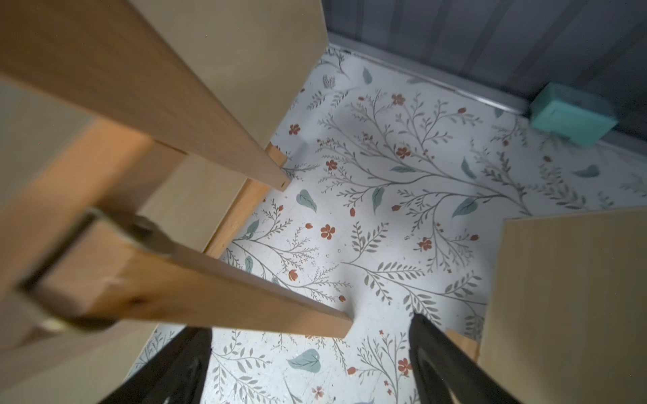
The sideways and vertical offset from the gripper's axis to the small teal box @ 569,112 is 26.5 cm to the right and 5.7 cm up.
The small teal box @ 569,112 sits 33.0 cm from the gripper's fingertips.
